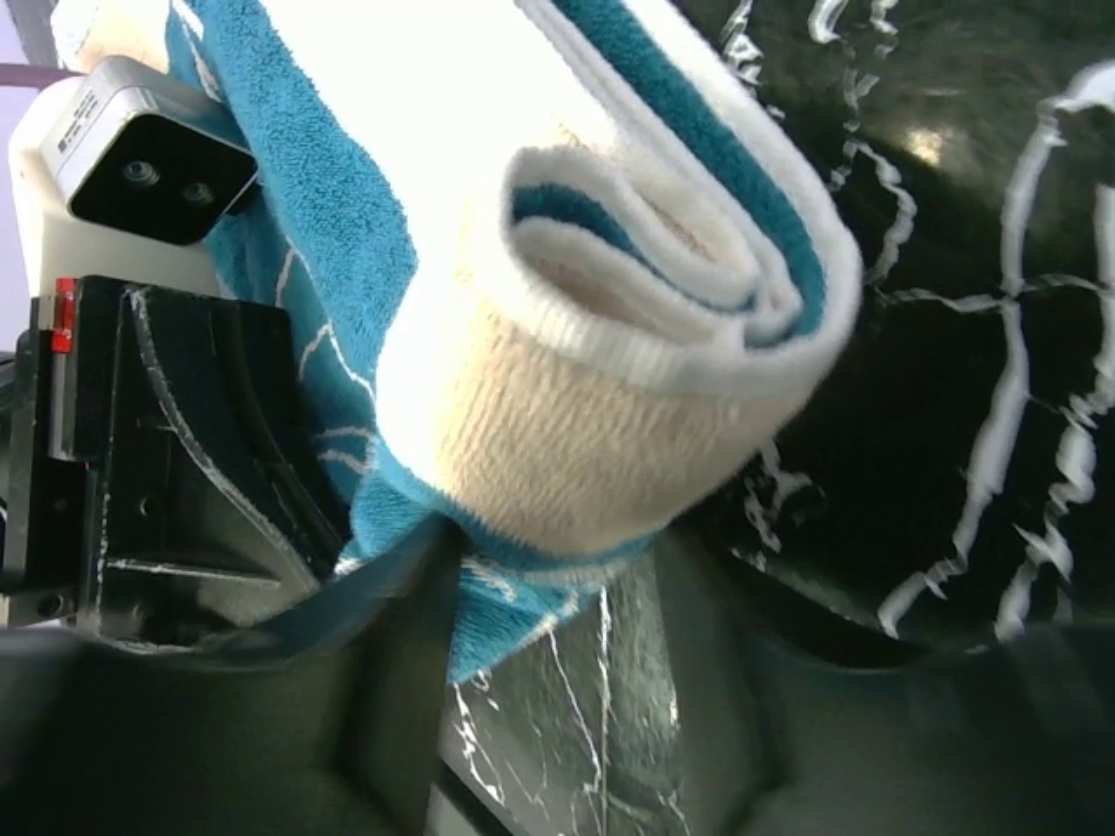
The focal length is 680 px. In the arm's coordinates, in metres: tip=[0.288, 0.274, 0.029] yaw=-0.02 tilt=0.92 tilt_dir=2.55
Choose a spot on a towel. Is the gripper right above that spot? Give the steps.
Towel: pixel (563, 274)
Spot straight below the gripper: (619, 484)
Offset right in the image ≈ 0.027 m (measured parallel to the ground, though from here the point appears left of the landing spot)
Offset up in the image ≈ 0.060 m
Image right, in the arm's axes = (cos(yaw), sin(yaw)) = (cos(-0.02), sin(-0.02)) = (1.000, -0.020)
Image up, in the arm's axes = (-sin(yaw), cos(yaw)) = (0.020, 1.000)
Move = offset right × image right + offset up × image up = 0.027 × (1.000, -0.020) + 0.060 × (0.020, 1.000) = (0.028, 0.059) m
Goal = tip + move = (0.288, 0.274) + (0.028, 0.059) = (0.316, 0.333) m
Distance to move = √(0.028² + 0.059²) = 0.065 m
Lined up (within 0.02 m)? 0.065 ≥ 0.02, so no
